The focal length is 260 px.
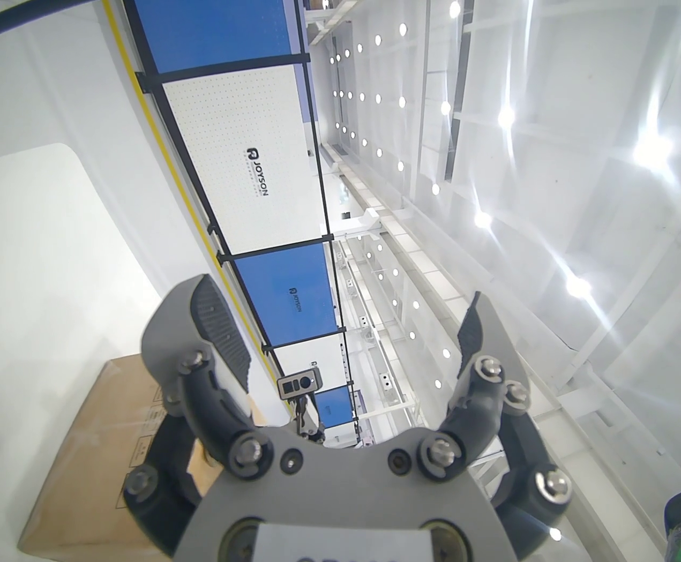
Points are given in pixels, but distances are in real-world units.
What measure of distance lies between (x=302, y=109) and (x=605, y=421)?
6.184 meters

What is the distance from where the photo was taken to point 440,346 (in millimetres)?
6399

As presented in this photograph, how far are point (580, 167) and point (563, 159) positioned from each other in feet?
0.911

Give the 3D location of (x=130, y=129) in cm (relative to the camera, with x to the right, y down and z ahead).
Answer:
(-132.5, -95.3, 154.3)

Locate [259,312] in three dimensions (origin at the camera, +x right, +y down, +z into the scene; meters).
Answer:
(-0.994, 0.386, 3.141)

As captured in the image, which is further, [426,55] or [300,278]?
[426,55]

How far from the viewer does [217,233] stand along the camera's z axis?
247.5cm

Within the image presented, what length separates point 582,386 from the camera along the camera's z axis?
399.2cm

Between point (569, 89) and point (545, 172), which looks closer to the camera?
point (569, 89)

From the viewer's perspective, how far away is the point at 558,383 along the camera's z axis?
4.347 meters

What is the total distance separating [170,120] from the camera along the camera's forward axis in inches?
74.88

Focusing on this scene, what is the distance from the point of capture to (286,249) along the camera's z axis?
271.9 centimetres

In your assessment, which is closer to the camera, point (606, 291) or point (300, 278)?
point (300, 278)

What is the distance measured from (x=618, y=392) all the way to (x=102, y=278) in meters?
5.959

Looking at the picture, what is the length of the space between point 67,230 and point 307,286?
2.703 metres

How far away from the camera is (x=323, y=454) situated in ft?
0.204

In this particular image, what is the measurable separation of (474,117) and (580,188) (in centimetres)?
239.5

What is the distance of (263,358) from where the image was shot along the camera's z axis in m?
3.423

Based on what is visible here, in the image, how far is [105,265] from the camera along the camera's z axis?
40.8cm

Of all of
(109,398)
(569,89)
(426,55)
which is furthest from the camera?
(426,55)

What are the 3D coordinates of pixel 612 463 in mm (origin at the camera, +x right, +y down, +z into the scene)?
(4249, 2867, 3422)

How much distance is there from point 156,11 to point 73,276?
230.3 cm

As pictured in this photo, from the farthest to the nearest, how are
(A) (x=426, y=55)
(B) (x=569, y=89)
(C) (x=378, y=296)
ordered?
(C) (x=378, y=296)
(A) (x=426, y=55)
(B) (x=569, y=89)
